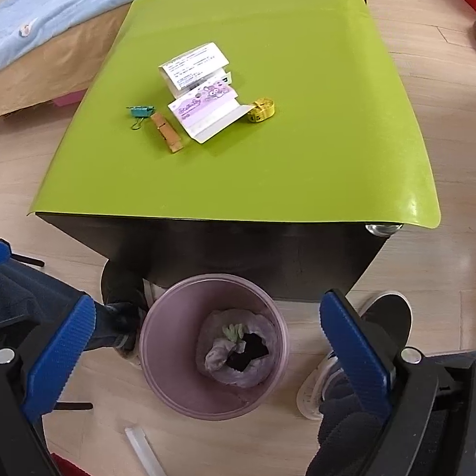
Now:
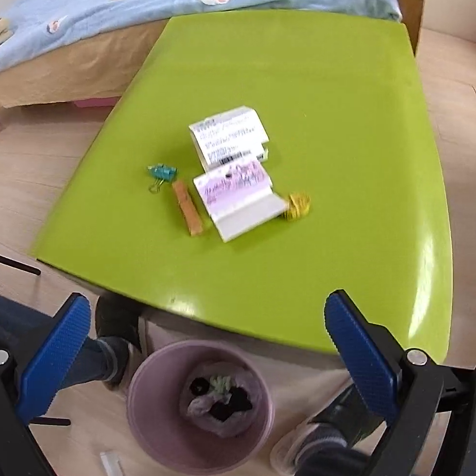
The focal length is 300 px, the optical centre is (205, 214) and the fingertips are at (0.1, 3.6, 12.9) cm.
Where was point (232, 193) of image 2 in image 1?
[203, 107]
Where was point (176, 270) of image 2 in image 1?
[163, 183]
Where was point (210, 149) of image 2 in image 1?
[179, 77]
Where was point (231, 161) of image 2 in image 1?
[199, 85]
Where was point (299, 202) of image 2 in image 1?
[264, 105]
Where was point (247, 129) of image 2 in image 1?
[208, 57]
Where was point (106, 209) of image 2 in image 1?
[94, 153]
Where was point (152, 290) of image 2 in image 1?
[144, 206]
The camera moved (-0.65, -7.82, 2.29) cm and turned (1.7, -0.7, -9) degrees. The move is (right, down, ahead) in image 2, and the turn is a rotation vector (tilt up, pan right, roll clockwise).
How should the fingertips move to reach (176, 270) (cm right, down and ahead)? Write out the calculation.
Same point in image 1: (163, 183)
Lens distortion: small
Without the rotation = (163, 183) rotated by (-1.7, 0.7, 9) degrees = (171, 186)
Parallax in y = 186 - 270 = -84 px
Pixels from centre = 186 - 214 = -28 px
Depth = (focal length × move down - pixels from centre × move ahead) / parallax = (300 × (-7.82) - (-28) × 2.29) / (-84) = (-2346 - (-64.12)) / (-84) = -2281.88 / (-84) = 27.2 cm
Right of the camera = (x - centre x) × depth / focal length = (176 - 205) × 27.2 / 300 = -2.6 cm
Down from the camera = (y - centre y) × depth / focal length = (270 - 214) × 27.2 / 300 = 5.1 cm
Offset = (right, down, depth) - fingertips = (-2.6, 5.1, 27.2) - (0.1, 3.6, 12.9) = (-2.7, 1.5, 14.3) cm
Between the fingers? no
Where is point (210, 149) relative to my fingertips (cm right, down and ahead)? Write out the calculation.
Same point in image 1: (179, 77)
Lens distortion: too large to triangulate
Depth ≈ 27.7 cm
Right of the camera = (x - centre x) × depth / focal length = (210 - 205) × 27.7 / 300 = 0.5 cm
Down from the camera = (y - centre y) × depth / focal length = (149 - 214) × 27.7 / 300 = -6.0 cm
Offset = (right, down, depth) - fingertips = (0.5, -6.0, 27.7) - (0.1, 3.6, 12.9) = (0.4, -9.6, 14.8) cm
Between the fingers? no
